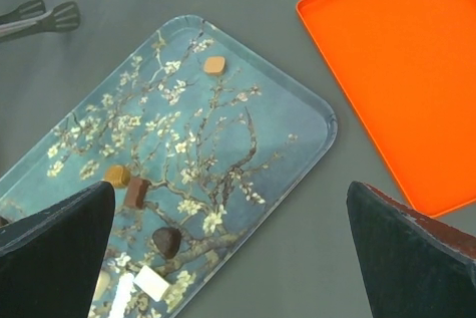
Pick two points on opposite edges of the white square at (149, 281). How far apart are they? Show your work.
True span ~ 3.6 cm
Opposite edges: (139, 272), (164, 294)
Span in pixels = sqrt((164 - 139)**2 + (294 - 272)**2) = 33 px
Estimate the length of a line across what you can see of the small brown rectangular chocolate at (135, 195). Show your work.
True span ~ 3.5 cm
Opposite edges: (132, 207), (140, 178)
Span in pixels = sqrt((140 - 132)**2 + (207 - 178)**2) = 30 px
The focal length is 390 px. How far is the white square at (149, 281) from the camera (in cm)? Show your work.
Distance = focal length * true span / span in pixels = 390 * 3.6 / 33 = 42.5 cm
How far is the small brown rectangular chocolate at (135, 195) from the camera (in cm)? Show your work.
Distance = focal length * true span / span in pixels = 390 * 3.5 / 30 = 45.5 cm
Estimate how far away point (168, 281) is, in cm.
42.0
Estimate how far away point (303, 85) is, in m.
0.47
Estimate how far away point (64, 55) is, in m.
0.62
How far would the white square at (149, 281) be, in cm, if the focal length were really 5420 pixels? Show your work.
Distance = focal length * true span / span in pixels = 5420 * 3.6 / 33 = 591.3 cm
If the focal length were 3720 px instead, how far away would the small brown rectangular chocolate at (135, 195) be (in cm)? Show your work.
Distance = focal length * true span / span in pixels = 3720 * 3.5 / 30 = 434.0 cm
